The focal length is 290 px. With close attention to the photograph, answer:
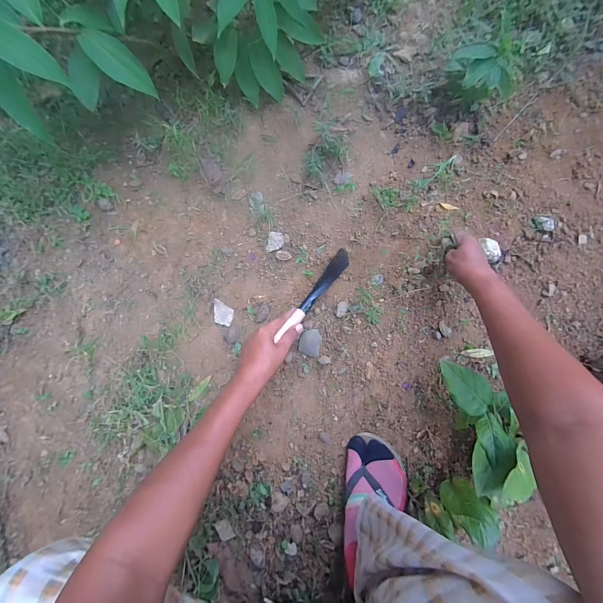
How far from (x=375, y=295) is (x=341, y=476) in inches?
13.79

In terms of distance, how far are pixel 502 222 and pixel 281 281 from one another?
1.525 ft

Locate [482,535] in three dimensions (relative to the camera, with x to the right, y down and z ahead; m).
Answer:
(0.251, 0.325, 0.400)

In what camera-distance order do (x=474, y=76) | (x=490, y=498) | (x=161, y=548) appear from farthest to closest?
(x=474, y=76) → (x=490, y=498) → (x=161, y=548)

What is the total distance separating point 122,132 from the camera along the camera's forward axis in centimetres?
68.5

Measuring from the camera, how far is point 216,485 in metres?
0.560

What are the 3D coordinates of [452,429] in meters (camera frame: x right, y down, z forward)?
(0.267, 0.226, 0.509)

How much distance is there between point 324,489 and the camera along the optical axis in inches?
21.17

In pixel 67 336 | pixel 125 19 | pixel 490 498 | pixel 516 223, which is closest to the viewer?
pixel 490 498

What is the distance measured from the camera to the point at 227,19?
474 millimetres

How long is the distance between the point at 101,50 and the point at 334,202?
0.504 meters

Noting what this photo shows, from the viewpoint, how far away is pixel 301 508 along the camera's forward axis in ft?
1.754

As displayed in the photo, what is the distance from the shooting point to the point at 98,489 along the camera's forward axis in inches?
23.11

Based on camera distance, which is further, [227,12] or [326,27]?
[326,27]

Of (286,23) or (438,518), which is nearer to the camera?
(438,518)

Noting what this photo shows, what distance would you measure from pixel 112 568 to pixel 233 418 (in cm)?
16.5

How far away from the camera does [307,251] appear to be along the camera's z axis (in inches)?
24.42

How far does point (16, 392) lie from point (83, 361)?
6.35 inches

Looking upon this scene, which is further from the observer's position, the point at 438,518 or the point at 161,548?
the point at 438,518

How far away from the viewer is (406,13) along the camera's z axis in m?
0.678

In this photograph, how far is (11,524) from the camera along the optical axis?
576 mm

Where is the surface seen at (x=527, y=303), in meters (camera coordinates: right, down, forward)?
(0.434, 0.003, 0.553)

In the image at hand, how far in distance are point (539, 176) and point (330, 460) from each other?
715mm
